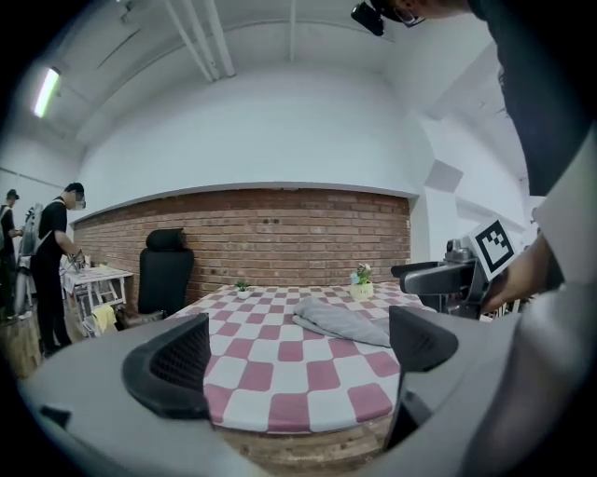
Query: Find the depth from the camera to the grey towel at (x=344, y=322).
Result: 40.3 cm
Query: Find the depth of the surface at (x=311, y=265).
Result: 94.8 cm
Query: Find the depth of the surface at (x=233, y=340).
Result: 33.8 cm
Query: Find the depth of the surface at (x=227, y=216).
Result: 93.5 cm
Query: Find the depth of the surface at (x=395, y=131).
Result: 89.2 cm
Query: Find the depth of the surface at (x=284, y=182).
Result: 83.6 cm
